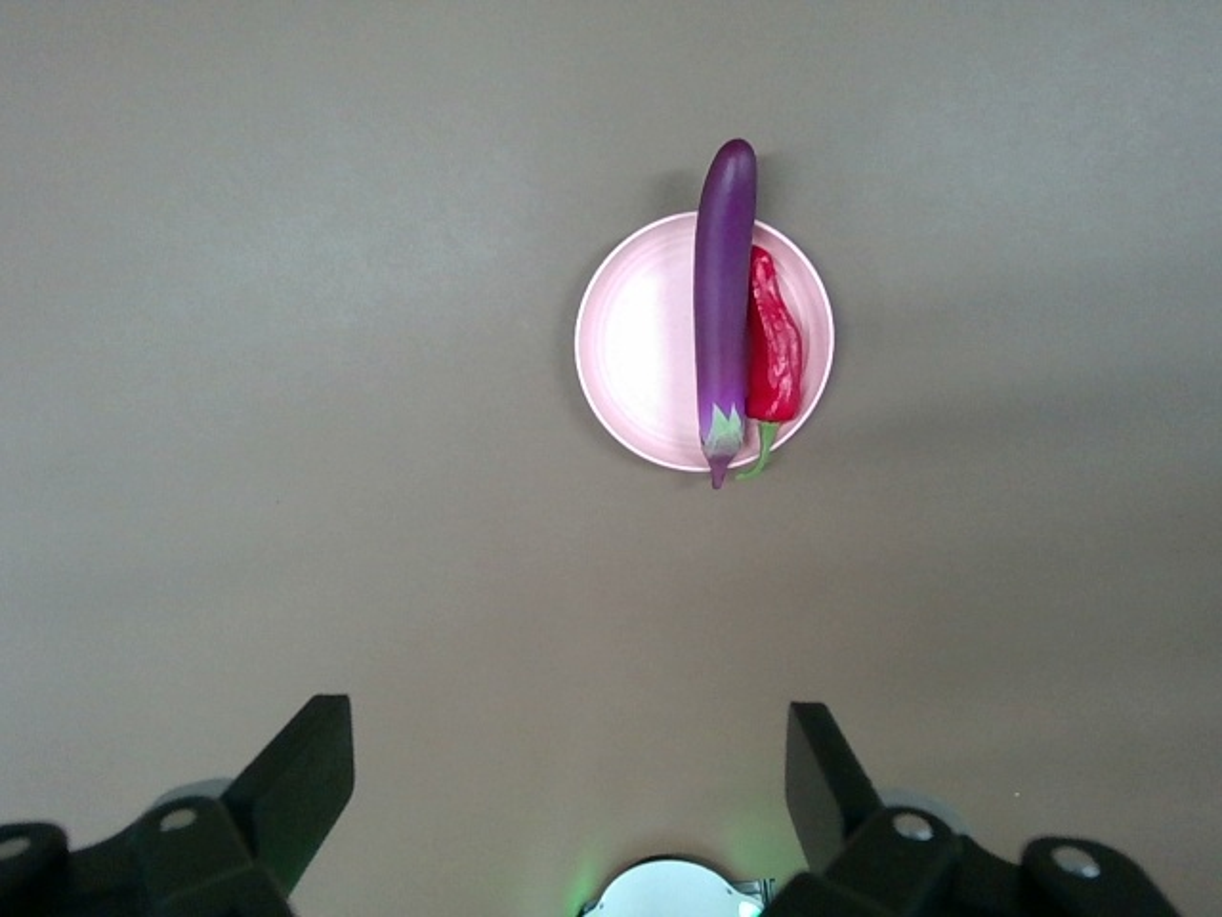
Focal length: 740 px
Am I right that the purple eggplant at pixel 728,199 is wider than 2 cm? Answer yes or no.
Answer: Yes.
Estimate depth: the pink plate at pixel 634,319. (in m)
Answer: ~0.582 m.
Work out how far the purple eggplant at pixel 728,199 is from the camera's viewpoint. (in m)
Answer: ~0.496 m.
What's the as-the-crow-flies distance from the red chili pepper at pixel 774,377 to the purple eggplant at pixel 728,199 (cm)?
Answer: ~13.4 cm.
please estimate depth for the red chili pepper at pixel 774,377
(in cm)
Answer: ~55.6 cm.
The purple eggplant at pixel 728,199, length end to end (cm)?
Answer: ~25.0 cm.
